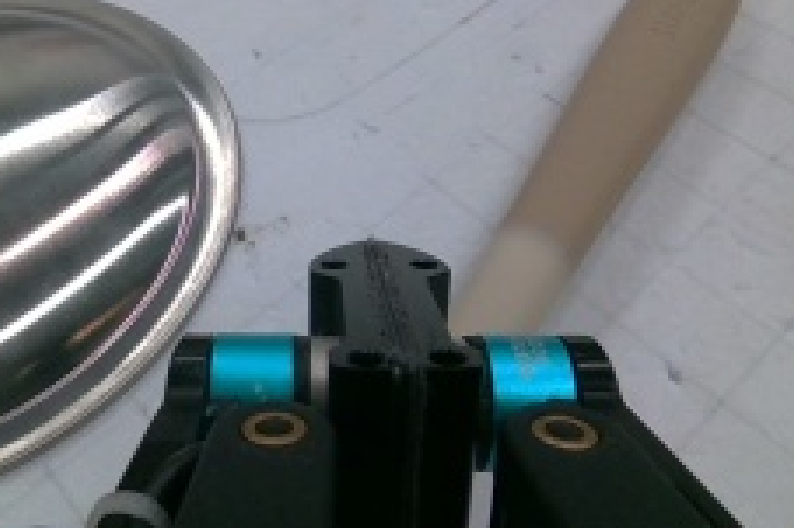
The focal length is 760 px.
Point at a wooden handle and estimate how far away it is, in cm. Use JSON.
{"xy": [606, 117], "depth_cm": 15.6}
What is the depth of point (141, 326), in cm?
15.0
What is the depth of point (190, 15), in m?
0.21
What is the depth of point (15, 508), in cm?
13.4
